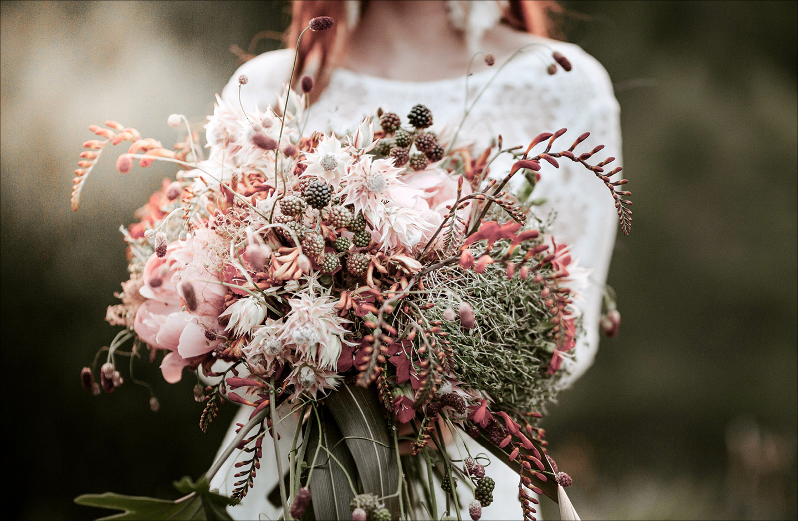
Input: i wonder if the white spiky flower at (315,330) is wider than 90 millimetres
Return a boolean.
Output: False
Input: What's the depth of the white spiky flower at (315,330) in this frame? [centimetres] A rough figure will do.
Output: Around 50 centimetres.
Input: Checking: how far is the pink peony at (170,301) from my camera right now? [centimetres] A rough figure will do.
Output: The depth is 58 centimetres.
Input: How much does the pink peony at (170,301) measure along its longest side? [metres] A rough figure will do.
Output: close to 0.12 metres
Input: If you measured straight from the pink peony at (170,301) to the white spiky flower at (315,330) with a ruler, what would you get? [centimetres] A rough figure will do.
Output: Close to 16 centimetres.
